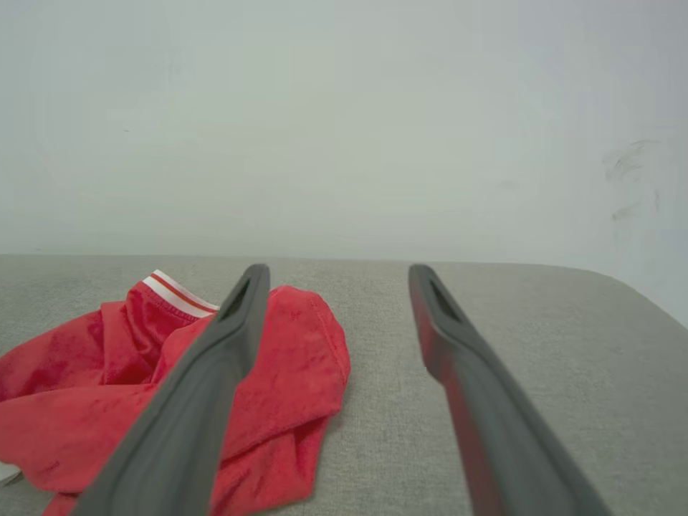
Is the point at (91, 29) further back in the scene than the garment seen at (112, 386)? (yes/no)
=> yes
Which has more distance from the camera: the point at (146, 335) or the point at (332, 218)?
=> point at (332, 218)
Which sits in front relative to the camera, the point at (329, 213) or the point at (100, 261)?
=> point at (100, 261)
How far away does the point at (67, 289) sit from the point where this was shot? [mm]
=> 396
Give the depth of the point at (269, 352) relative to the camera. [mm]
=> 225
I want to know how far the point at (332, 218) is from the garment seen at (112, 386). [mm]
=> 468
